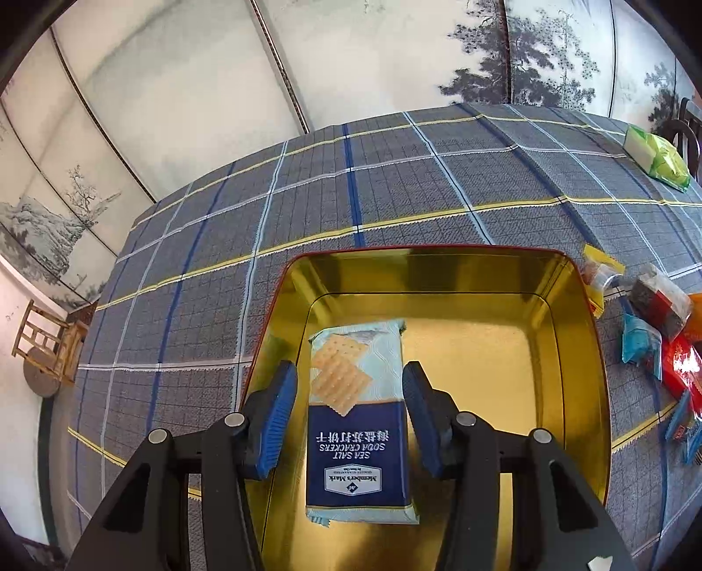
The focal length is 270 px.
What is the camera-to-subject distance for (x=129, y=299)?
0.964 ft

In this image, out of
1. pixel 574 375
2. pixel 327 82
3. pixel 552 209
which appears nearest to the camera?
pixel 574 375

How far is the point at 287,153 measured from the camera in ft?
1.238

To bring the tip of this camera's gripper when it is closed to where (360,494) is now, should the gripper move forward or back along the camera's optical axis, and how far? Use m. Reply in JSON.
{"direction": "back", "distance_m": 0.019}

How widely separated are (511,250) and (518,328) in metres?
0.056

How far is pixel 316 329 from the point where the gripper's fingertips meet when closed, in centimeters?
6.3

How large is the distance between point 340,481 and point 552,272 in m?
0.170

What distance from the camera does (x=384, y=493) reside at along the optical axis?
0.359 feet

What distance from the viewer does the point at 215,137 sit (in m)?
0.503

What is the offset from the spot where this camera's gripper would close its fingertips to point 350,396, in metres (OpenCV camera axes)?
(0.001, 0.019, 0.012)

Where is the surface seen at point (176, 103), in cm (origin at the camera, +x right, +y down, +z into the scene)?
(-39.7, -44.8, 40.0)

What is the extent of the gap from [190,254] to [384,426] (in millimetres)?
299

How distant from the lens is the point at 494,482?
1.89 inches

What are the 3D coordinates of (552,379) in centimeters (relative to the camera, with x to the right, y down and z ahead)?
(12.7, 5.0, 12.8)

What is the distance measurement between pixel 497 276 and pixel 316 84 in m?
0.546

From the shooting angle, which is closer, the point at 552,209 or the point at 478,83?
the point at 552,209

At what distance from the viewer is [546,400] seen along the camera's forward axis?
0.405 ft

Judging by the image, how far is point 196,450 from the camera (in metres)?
0.063

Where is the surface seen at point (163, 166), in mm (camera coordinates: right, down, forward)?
(-498, -354, 533)

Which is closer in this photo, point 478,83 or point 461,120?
point 461,120

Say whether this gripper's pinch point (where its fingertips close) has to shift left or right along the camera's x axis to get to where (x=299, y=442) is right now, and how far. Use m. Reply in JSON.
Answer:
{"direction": "left", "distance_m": 0.031}

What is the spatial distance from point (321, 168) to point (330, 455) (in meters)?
0.313

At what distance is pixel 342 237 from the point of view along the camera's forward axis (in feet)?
0.771

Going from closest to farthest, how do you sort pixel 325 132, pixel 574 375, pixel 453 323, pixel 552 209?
pixel 574 375 < pixel 453 323 < pixel 552 209 < pixel 325 132

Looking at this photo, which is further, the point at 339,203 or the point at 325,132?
the point at 325,132

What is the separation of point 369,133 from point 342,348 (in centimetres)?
33.6

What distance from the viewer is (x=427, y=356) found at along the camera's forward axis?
161mm
